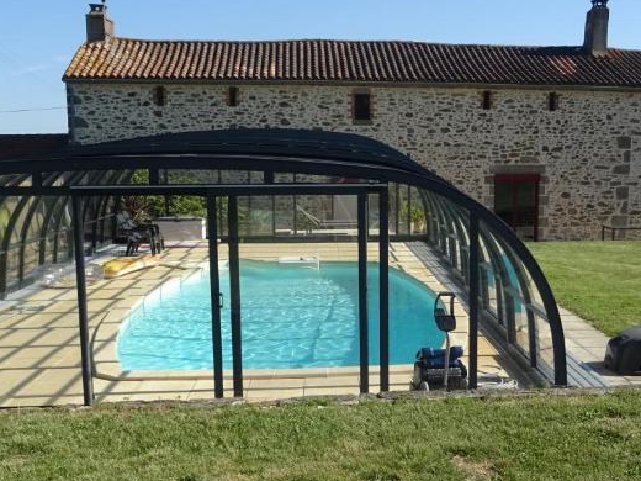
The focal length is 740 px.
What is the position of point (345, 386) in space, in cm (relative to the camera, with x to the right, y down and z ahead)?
(26, 144, 723)

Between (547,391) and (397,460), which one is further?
(547,391)

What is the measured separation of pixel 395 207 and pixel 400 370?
10.9 metres

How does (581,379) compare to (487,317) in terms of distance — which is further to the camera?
(487,317)

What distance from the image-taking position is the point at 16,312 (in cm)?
1113

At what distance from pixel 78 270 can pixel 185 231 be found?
13.3 meters

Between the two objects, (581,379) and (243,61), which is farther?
(243,61)

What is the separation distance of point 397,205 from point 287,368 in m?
10.2

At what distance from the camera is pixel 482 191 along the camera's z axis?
2111cm

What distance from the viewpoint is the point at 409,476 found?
439cm

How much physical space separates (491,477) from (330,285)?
10.3 m

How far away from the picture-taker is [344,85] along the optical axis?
68.0 ft

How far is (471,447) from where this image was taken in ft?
15.7

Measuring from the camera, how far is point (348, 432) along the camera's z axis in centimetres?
522

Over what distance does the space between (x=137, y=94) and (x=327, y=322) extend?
11.1 m

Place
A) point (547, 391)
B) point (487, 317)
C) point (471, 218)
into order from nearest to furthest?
point (547, 391) < point (471, 218) < point (487, 317)

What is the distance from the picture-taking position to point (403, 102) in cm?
2084

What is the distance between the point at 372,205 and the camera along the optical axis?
57.3 ft

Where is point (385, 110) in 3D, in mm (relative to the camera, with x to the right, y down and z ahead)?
(1856, -3626, 20887)

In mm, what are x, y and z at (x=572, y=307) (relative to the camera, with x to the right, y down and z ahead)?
(3626, 957, 10252)

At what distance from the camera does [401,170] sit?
721cm

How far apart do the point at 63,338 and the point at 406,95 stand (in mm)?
13598

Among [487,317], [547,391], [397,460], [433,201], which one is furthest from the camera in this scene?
[433,201]
